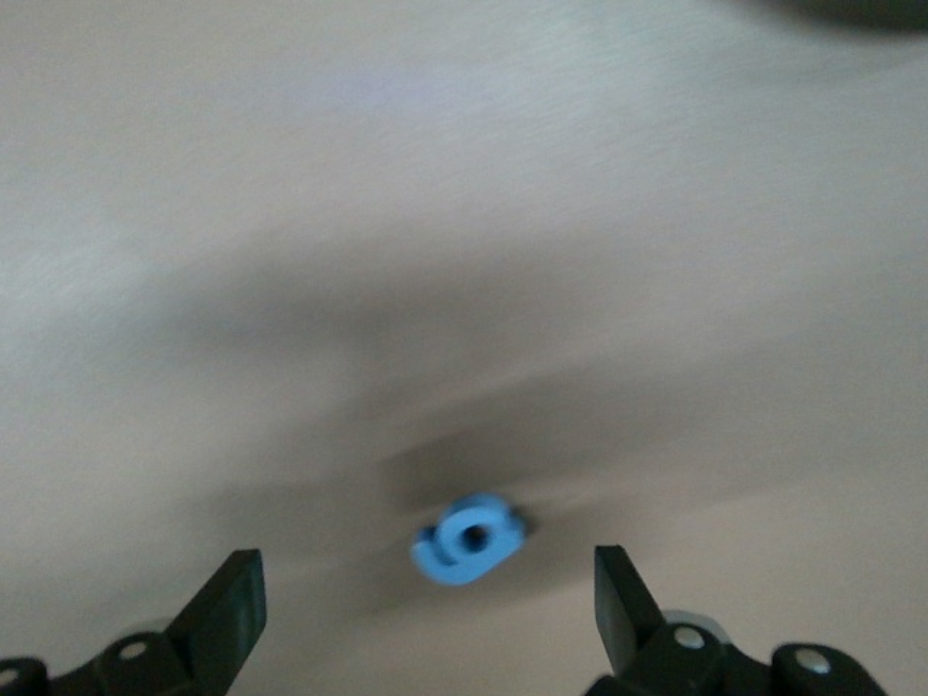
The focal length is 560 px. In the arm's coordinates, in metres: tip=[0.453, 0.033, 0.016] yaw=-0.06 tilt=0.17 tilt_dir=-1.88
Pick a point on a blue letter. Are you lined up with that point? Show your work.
Blue letter: at (467, 538)
Going straight down, the gripper lands at: (435, 515)
Offset right in the image ≈ 0.011 m
Offset up in the image ≈ -0.008 m
Image right, in the arm's axes = (cos(yaw), sin(yaw)) = (cos(-0.06), sin(-0.06)) = (0.998, -0.060)
Image up, in the arm's axes = (-sin(yaw), cos(yaw)) = (0.060, 0.998)
Move = offset right × image right + offset up × image up = 0.011 × (0.998, -0.060) + (-0.008) × (0.060, 0.998) = (0.010, -0.009) m
Goal = tip + move = (0.453, 0.033) + (0.010, -0.009) = (0.463, 0.024) m
Length of the move = √(0.010² + (-0.009)²) = 0.013 m
Lined up (within 0.02 m)? 0.013 < 0.02, so yes
